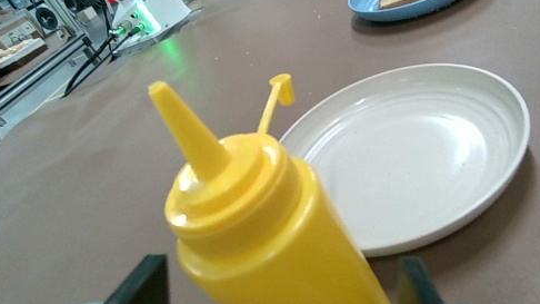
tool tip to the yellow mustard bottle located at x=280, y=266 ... 6.0 centimeters
